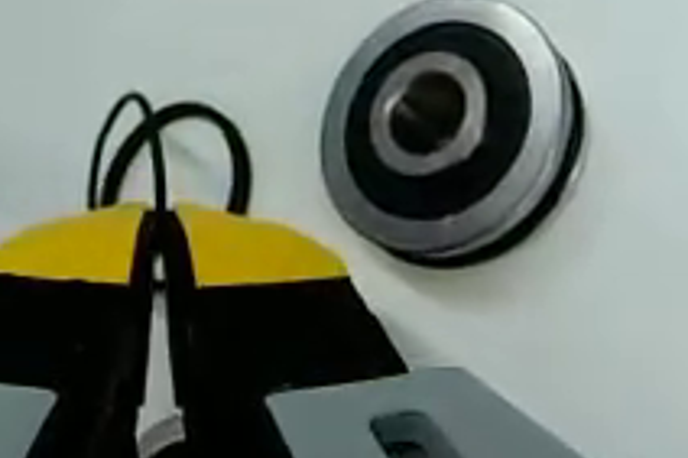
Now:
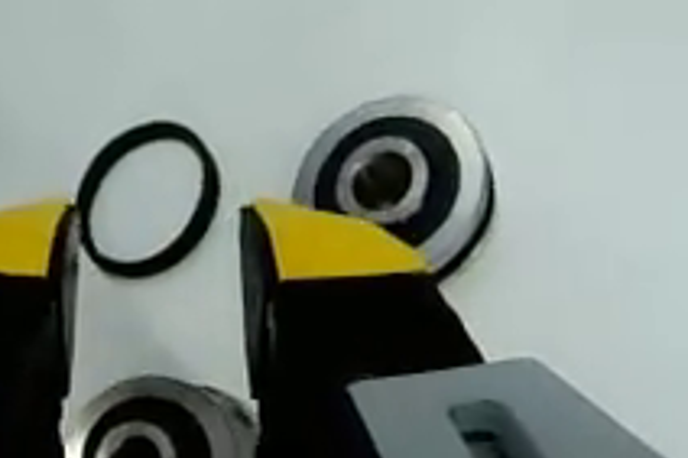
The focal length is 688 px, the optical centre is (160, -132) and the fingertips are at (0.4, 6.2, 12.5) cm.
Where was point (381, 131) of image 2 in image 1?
[415, 48]
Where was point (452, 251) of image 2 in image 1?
[540, 184]
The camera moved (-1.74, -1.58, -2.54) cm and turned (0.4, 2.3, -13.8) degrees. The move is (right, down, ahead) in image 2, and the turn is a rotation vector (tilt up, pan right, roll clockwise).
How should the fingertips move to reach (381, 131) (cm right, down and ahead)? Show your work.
In image 1: (415, 48)
Lens distortion: too large to triangulate
Depth by eye ≈ 13.3 cm
Right of the camera ≈ 4.7 cm
Down from the camera ≈ 5.6 cm
Offset = (right, down, depth) - fingertips = (4.7, 5.6, 13.3) - (0.4, 6.2, 12.5) = (4.3, -0.6, 0.8) cm
Would the fingertips close on that exact spot? maybe
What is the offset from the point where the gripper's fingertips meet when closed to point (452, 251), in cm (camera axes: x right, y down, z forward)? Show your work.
In image 1: (540, 184)
Lens distortion: too large to triangulate
Depth by eye ≈ 10.9 cm
Right of the camera ≈ 5.6 cm
Down from the camera ≈ 7.4 cm
Offset = (right, down, depth) - fingertips = (5.6, 7.4, 10.9) - (0.4, 6.2, 12.5) = (5.2, 1.2, -1.6) cm
Would the fingertips close on that exact spot? no
